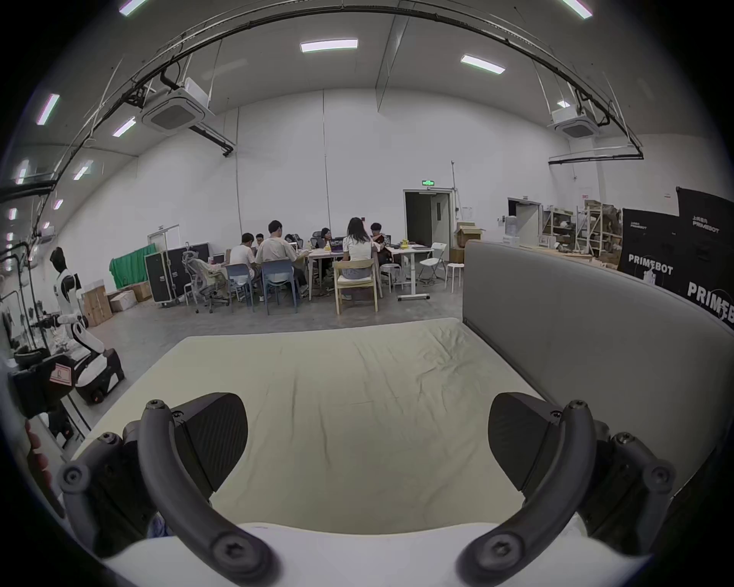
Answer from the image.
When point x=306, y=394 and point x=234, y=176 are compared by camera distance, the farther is point x=234, y=176.
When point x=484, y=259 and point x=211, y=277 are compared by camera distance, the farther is point x=211, y=277.
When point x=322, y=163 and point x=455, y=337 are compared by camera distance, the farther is point x=322, y=163.
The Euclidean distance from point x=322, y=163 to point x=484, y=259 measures 5.6 metres.
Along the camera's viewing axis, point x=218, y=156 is 4.6 metres out.
